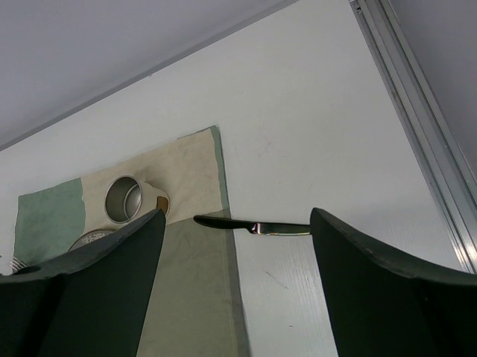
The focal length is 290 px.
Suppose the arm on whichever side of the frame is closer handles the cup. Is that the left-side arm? yes
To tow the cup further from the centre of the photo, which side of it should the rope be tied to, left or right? left
